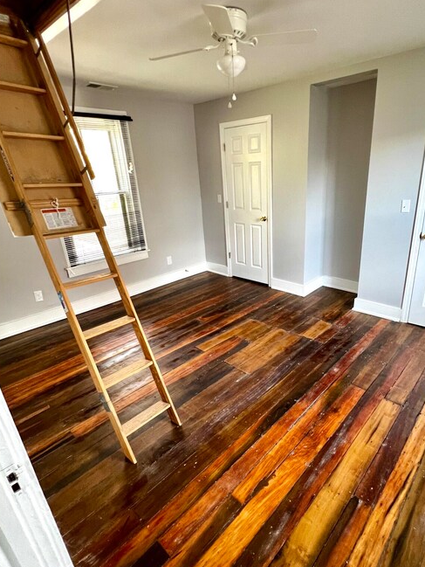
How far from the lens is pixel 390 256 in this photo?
2952mm

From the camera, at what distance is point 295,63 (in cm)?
274

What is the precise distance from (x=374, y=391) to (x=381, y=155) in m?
2.16

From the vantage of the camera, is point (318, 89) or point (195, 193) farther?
point (195, 193)

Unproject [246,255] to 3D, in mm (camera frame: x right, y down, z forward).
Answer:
(518, -395, 4442)

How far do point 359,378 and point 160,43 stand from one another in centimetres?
290

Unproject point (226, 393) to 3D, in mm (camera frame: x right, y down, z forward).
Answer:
(112, 821, 2213)

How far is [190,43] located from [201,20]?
38cm

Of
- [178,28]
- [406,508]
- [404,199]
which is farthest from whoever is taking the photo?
[404,199]

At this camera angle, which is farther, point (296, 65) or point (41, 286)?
point (41, 286)

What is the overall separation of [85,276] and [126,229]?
0.79 m

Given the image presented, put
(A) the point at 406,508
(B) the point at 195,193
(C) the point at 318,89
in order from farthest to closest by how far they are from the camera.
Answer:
(B) the point at 195,193 → (C) the point at 318,89 → (A) the point at 406,508

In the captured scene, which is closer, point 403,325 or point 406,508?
point 406,508

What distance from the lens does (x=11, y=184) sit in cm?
160

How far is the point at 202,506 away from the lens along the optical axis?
1454mm

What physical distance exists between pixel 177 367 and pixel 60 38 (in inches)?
99.6

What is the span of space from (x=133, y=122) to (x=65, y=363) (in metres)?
2.90

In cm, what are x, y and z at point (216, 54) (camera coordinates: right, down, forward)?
(5, -180, 249)

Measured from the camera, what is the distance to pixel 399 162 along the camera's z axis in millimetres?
2697

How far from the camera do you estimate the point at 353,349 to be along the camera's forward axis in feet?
8.49

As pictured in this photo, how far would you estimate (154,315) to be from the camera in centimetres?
365

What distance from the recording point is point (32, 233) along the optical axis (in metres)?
1.64

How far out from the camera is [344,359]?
8.05ft
